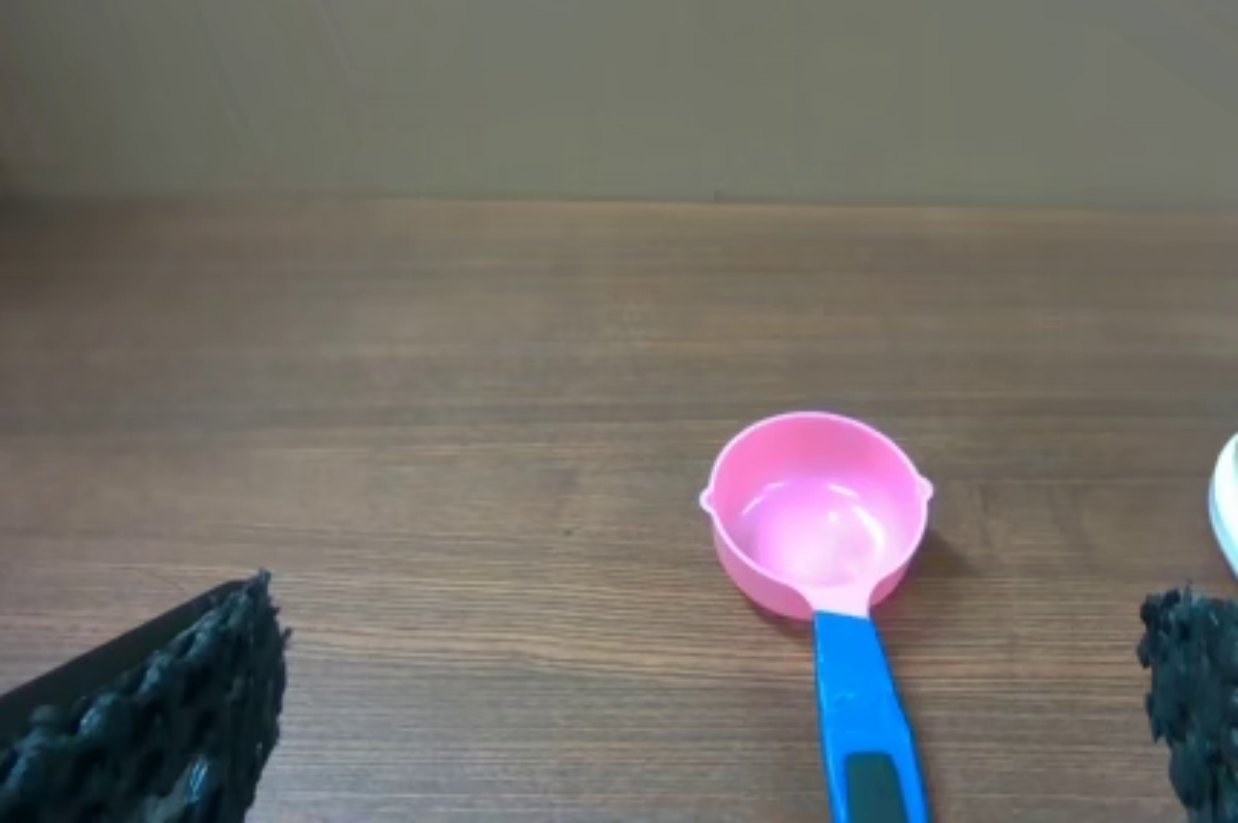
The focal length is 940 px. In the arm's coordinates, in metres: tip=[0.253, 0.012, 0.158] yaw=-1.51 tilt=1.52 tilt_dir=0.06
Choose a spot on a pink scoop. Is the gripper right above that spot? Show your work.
Pink scoop: at (816, 493)
Spot straight below the gripper: below the picture
Offset right in the picture ≈ 0.028 m
Offset up in the picture ≈ 0.209 m
Picture right, in the arm's axes = (cos(yaw), sin(yaw)) = (cos(-1.51), sin(-1.51)) = (0.061, -0.998)
Picture up, in the arm's axes = (-sin(yaw), cos(yaw)) = (0.998, 0.061)
Move = offset right × picture right + offset up × picture up = 0.028 × (0.061, -0.998) + 0.209 × (0.998, 0.061) = (0.210, -0.015) m
Target = tip + move = (0.253, 0.012) + (0.210, -0.015) = (0.463, -0.003) m
Length of the move = √(0.210² + (-0.015)²) = 0.211 m
Lined up (within 0.02 m)? 0.211 ≥ 0.02, so no
